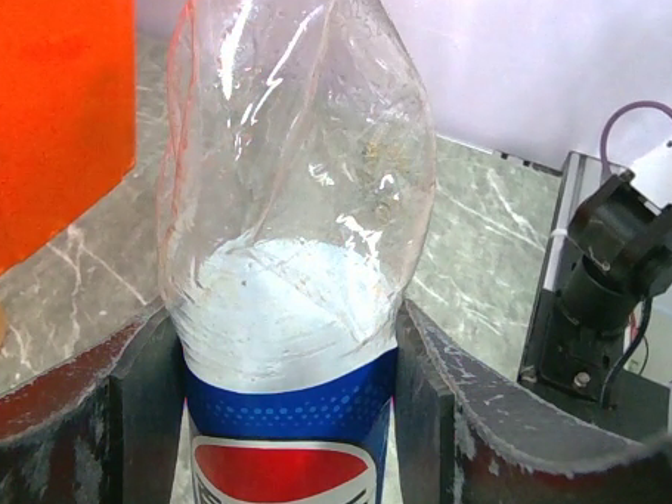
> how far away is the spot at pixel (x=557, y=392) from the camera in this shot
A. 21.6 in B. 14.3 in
A
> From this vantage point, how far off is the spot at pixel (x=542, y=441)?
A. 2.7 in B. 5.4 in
A
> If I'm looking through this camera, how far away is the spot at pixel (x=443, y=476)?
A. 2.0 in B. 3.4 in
B
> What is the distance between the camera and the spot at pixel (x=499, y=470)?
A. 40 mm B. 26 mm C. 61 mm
C
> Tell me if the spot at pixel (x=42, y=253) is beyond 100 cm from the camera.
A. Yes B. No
B
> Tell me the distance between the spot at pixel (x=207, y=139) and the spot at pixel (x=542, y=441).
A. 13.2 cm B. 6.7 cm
B
